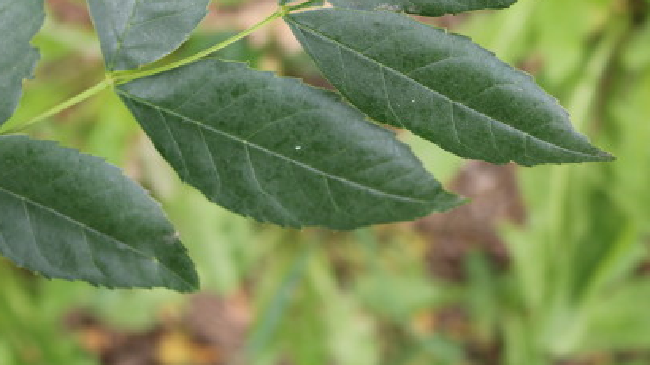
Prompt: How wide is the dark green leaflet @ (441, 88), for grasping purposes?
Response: 22 mm

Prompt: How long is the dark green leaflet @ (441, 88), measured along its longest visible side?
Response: 72 mm

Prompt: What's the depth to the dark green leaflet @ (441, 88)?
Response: 283 mm

